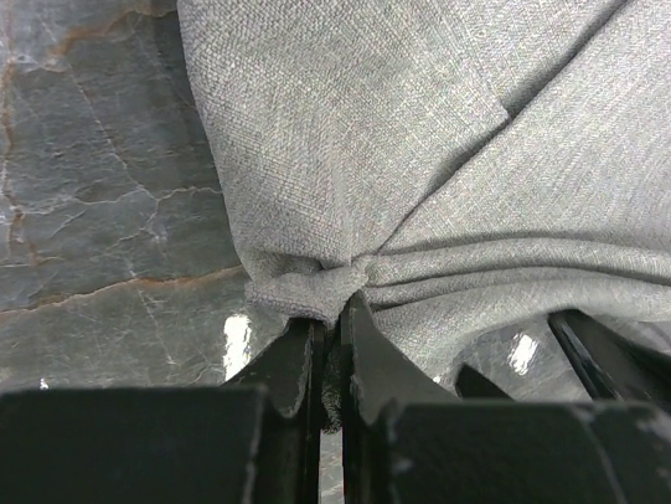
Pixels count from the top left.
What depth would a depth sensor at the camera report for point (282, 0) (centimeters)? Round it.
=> Close to 11 centimeters.
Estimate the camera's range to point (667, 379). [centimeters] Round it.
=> Roughly 17 centimeters from the viewpoint.
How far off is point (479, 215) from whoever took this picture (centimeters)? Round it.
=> Roughly 17 centimeters.
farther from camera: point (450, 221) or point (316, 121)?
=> Point (450, 221) is farther.
